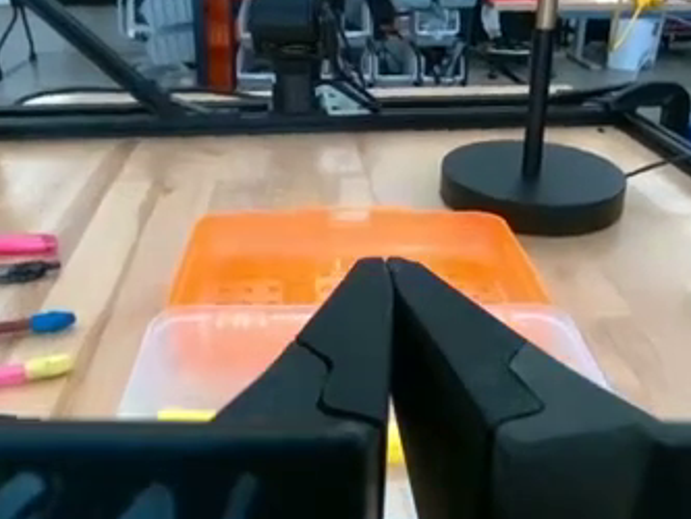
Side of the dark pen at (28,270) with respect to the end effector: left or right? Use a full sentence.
For alignment with the dark pen at (28,270), the direction of travel is left.
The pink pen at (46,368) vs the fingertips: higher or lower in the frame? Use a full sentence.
In the frame, the pink pen at (46,368) appears lower than the fingertips.
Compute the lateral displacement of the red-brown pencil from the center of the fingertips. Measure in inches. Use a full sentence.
In the left-right direction, the red-brown pencil is displaced from the claw by 7 in to the left.
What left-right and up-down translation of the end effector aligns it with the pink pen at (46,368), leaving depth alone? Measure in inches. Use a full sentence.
Pointing the fingers straight at the pink pen at (46,368) calls for a shift of 6 in to the left and 7 in down.
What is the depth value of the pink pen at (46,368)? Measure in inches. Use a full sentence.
The distance from the camera to the pink pen at (46,368) is 14 in.
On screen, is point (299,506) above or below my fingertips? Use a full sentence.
In the frame, point (299,506) is below the fingertips.
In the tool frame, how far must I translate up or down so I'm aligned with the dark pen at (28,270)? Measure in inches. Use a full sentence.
The TCP, moving up or down in the tool frame to center on the dark pen at (28,270), needs to go 7 in down.
